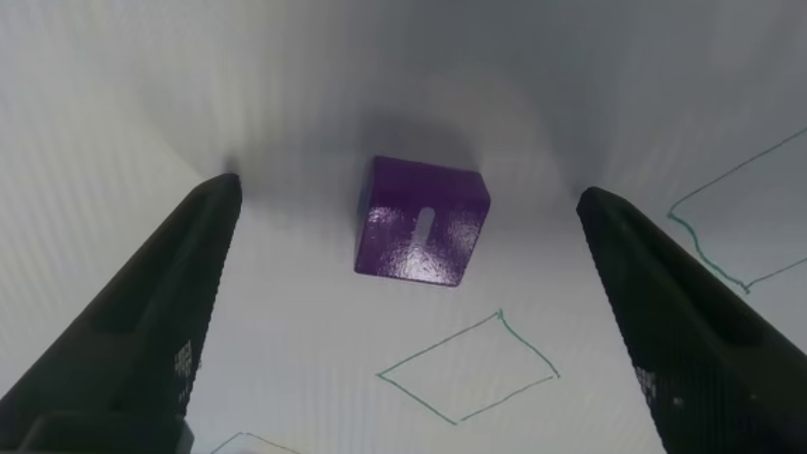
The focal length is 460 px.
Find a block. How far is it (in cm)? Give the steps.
Location: (426, 199)
Endpoints: (363, 213), (478, 233)
Apparent size = √((478 - 363)² + (233 - 213)²) = 117 px
True size ≈ 3.0 cm
Distance = focal length × true size / apparent size = 460 × 3.0 / 117 = 11.8 cm
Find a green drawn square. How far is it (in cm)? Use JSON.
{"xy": [482, 367], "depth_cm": 16.9}
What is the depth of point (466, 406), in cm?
18.2
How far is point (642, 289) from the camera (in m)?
0.10
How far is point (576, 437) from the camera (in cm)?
19.4
